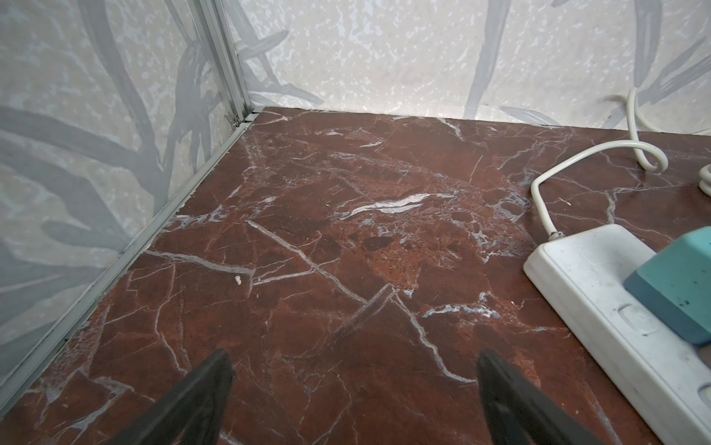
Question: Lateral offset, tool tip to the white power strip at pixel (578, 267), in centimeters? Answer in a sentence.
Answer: Measured left/right from the fingertips, the white power strip at pixel (578, 267) sits 16.2 cm right.

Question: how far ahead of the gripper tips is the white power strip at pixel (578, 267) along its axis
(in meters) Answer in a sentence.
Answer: In the pointing direction, the distance still to close between the jaws and the white power strip at pixel (578, 267) is 0.081 m.

